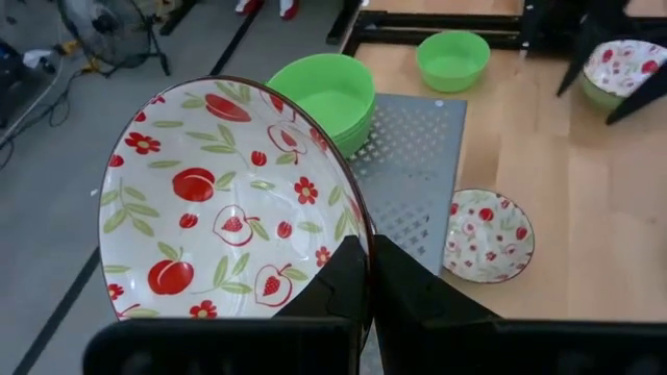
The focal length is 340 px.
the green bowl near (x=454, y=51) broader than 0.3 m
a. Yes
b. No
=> b
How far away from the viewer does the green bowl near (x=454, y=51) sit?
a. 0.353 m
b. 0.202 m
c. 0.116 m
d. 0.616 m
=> d
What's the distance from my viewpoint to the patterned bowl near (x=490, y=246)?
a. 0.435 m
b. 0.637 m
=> a
